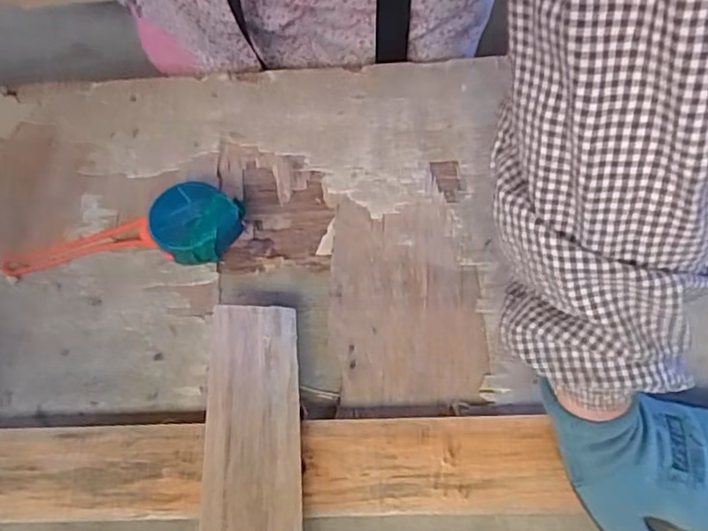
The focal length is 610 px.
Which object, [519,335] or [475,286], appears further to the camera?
[475,286]

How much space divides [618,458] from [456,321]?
0.472ft

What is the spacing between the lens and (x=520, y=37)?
260mm

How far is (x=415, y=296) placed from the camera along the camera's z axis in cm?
46.5

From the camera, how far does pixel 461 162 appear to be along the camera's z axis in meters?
0.519

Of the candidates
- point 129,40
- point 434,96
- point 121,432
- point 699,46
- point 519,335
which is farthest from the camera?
point 129,40

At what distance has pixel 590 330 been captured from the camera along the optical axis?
1.007ft

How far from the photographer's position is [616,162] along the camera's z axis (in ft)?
0.847

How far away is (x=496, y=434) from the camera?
407 mm

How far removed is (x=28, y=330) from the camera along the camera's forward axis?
467 mm

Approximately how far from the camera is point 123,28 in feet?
4.713

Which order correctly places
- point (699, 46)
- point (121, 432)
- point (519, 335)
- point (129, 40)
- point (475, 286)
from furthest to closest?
point (129, 40), point (475, 286), point (121, 432), point (519, 335), point (699, 46)

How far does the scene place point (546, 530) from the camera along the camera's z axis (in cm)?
39.5

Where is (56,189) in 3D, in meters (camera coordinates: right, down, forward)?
(-0.258, -0.066, 0.523)

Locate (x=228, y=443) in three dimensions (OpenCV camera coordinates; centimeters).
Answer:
(-7.9, 11.3, 38.5)

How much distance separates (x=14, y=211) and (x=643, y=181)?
19.01 inches

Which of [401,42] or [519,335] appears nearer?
[519,335]

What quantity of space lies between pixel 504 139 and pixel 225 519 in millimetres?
270

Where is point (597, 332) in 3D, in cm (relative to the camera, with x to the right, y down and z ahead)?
(12.0, 3.3, 30.5)

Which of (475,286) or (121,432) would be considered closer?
(121,432)

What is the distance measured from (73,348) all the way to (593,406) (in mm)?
367

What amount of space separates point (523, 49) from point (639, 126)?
5.7 cm

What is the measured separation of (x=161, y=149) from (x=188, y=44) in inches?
5.85
